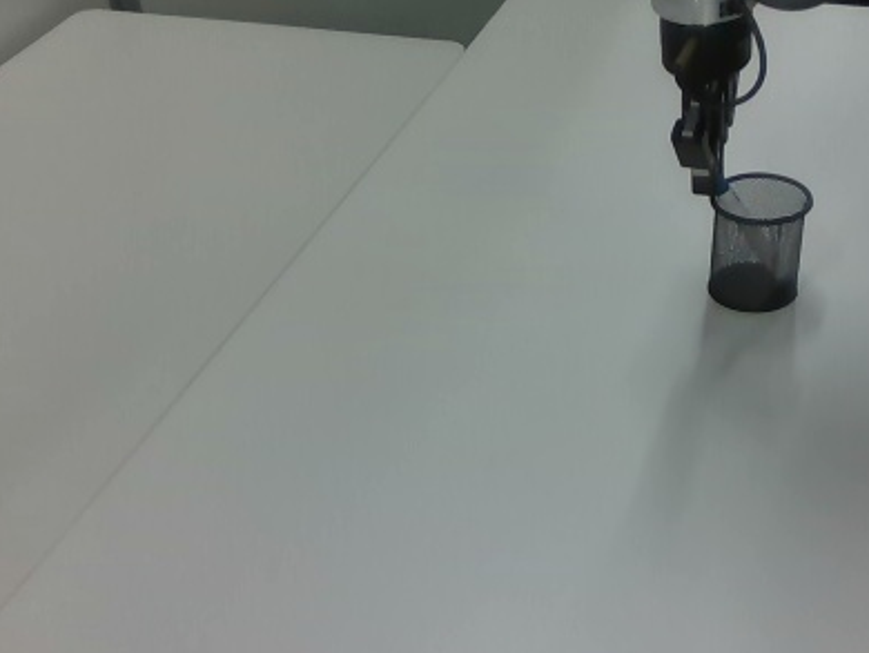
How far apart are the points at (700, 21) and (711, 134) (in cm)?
12.0
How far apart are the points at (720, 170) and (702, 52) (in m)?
0.150
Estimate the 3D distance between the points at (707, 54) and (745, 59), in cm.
3.8
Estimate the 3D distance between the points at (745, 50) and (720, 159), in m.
0.127
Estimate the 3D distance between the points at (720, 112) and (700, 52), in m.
0.068
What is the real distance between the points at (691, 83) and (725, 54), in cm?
3.6
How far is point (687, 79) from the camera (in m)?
1.120
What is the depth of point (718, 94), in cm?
114.3
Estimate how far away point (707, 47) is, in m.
1.095
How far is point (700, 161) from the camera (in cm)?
116.6
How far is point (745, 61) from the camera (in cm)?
111.7
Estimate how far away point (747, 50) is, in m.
1.115
